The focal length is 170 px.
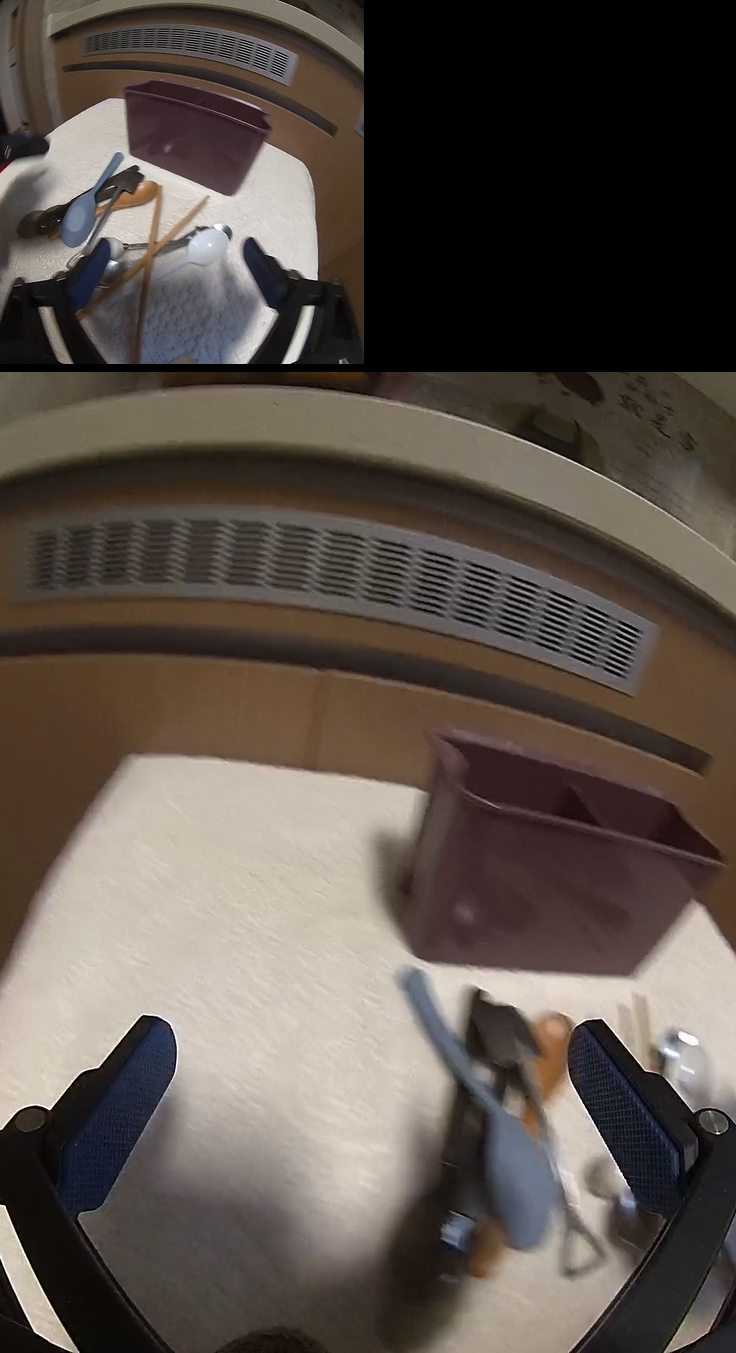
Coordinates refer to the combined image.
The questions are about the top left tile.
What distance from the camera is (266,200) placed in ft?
0.738

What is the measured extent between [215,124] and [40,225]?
0.732 ft

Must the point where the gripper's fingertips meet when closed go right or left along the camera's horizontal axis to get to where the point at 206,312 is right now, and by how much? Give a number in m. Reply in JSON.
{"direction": "right", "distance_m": 0.025}

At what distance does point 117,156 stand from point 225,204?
0.545 ft

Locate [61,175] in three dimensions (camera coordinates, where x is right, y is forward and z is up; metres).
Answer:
(-0.176, 0.209, 0.011)

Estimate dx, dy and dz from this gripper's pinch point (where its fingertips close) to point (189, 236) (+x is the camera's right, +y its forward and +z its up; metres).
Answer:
(0.011, 0.047, -0.015)

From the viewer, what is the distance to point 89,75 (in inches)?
16.20

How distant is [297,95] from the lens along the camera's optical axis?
0.263 metres

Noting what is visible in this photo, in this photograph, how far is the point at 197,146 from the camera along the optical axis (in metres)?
0.194

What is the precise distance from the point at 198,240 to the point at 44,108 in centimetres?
72.4

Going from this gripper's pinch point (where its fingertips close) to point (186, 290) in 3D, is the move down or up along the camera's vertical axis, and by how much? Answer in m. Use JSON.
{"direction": "down", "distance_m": 0.056}

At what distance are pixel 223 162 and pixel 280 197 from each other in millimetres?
119

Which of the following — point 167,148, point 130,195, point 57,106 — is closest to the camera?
point 130,195

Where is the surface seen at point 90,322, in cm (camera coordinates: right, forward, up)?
(-7.9, 9.6, -12.2)

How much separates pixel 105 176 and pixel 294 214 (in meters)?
0.273

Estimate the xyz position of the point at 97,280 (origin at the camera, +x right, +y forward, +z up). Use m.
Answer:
(-0.048, 0.078, -0.055)

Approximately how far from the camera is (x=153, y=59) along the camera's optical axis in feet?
1.085

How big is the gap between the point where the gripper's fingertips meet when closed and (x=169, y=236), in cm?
4.5

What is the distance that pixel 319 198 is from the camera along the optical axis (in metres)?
0.370

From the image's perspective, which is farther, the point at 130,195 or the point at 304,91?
the point at 304,91

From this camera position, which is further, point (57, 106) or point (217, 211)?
point (57, 106)

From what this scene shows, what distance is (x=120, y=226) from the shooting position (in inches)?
6.79

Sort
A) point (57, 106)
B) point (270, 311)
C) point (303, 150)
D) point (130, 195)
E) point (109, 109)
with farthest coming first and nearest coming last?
point (57, 106)
point (109, 109)
point (303, 150)
point (130, 195)
point (270, 311)

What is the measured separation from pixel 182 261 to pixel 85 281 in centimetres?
10.5

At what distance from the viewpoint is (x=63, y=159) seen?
0.234 metres

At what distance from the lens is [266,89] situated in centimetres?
29.1

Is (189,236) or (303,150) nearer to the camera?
(189,236)
